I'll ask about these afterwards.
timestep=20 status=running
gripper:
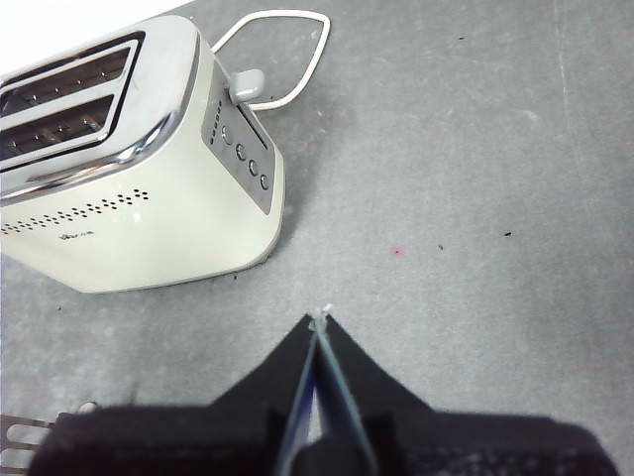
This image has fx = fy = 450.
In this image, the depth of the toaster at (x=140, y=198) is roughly 31.3 cm.
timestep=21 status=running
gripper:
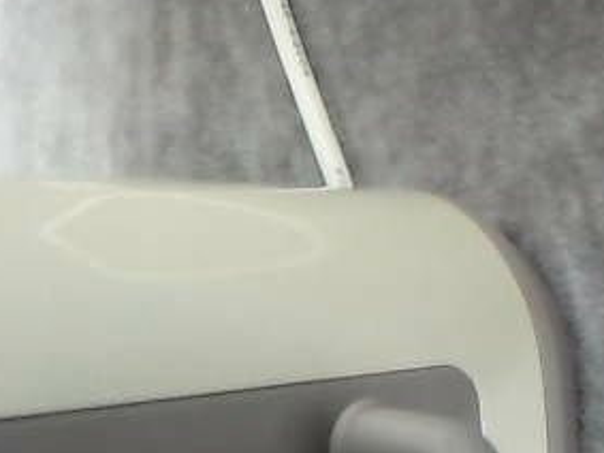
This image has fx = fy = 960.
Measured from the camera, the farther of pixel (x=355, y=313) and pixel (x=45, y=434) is pixel (x=355, y=313).
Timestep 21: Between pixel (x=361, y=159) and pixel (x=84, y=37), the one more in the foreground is pixel (x=361, y=159).
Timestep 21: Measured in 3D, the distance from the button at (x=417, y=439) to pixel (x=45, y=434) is 5.3 cm.
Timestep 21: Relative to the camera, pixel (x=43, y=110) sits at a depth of 43.4 cm.
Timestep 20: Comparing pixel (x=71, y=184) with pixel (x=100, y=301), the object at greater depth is pixel (x=100, y=301).
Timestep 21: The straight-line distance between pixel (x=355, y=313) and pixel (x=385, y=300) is 0.8 cm.
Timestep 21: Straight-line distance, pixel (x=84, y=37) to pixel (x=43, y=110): 4.9 cm.
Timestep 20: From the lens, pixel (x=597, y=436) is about 28.1 cm away.
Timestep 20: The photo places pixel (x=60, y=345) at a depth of 47.1 cm.
